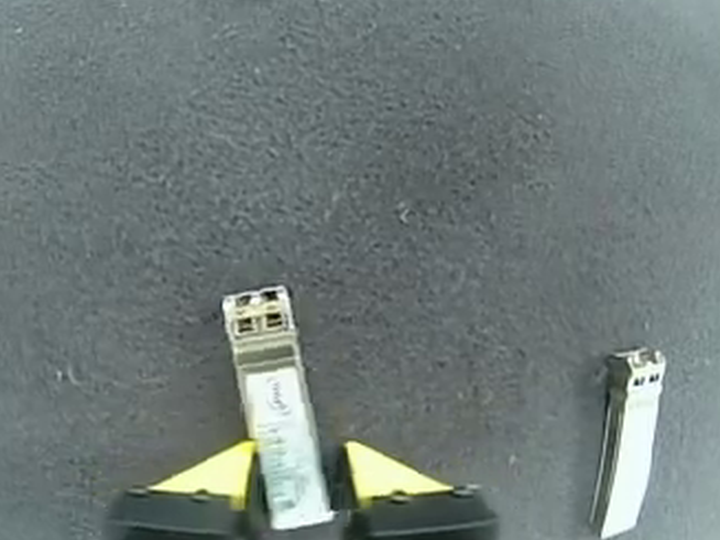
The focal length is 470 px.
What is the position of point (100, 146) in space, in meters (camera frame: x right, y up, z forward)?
(-0.062, 0.030, 0.096)

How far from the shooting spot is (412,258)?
105 mm

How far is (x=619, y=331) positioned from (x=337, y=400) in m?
0.08

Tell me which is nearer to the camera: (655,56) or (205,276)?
(205,276)

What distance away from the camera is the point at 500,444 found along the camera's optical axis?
106mm

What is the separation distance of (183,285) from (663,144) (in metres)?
0.14

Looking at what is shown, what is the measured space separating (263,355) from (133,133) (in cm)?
6.1

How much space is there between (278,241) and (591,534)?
0.404 feet

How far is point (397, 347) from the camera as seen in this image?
0.10 m

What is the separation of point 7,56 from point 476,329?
0.481 ft

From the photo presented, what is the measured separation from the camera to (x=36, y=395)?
90 millimetres

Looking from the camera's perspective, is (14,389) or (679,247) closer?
(14,389)

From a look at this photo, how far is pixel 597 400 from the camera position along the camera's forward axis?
112 millimetres

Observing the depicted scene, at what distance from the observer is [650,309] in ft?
0.38

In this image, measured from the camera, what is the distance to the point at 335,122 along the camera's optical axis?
0.10m

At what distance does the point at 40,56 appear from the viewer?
9.4cm

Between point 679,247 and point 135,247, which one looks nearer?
point 135,247

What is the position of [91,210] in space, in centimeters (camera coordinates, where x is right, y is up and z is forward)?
(-6.3, 1.4, 9.5)

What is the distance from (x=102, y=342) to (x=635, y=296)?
13.8 cm

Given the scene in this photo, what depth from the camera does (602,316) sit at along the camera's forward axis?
0.11 m

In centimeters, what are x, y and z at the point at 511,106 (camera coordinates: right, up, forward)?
(4.1, 4.2, 11.2)
